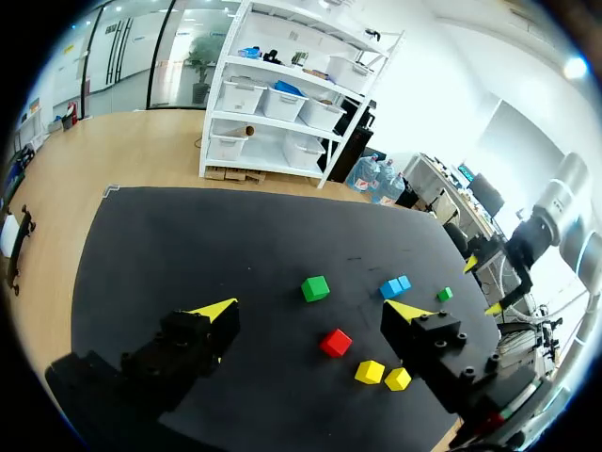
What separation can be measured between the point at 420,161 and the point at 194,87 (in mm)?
3540

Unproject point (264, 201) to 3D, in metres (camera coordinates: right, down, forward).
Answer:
(-0.098, -0.061, 0.417)

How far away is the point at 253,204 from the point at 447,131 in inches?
123.61

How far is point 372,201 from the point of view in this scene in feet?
7.250

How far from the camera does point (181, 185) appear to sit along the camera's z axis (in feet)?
4.182

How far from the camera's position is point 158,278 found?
22.1 centimetres

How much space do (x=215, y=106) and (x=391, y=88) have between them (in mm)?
1839

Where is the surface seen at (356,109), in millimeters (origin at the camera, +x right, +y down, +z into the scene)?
(413, -1061, 1483)

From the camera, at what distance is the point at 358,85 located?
45.69 inches

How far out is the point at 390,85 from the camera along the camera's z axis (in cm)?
164.3

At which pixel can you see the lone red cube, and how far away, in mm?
[335,343], 243 mm

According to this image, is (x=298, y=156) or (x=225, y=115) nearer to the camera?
(x=225, y=115)

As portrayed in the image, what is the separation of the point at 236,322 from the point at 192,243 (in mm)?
238

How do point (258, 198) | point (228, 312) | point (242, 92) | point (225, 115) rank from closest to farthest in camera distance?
point (228, 312) → point (258, 198) → point (242, 92) → point (225, 115)

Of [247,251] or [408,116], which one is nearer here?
[247,251]

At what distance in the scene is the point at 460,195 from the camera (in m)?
1.846

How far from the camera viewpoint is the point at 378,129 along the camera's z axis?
2.075 m

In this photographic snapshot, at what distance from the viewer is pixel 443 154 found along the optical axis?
249.7cm
